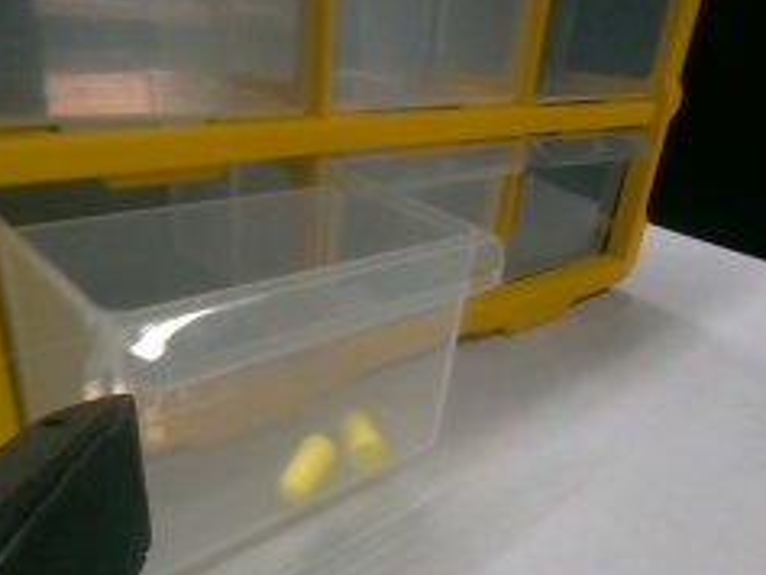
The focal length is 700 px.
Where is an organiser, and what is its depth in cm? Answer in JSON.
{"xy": [260, 308], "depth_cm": 15.4}
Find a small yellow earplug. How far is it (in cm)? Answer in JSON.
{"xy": [315, 453], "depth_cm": 20.2}
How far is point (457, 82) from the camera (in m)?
0.298
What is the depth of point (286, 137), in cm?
24.5
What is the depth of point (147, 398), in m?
0.155
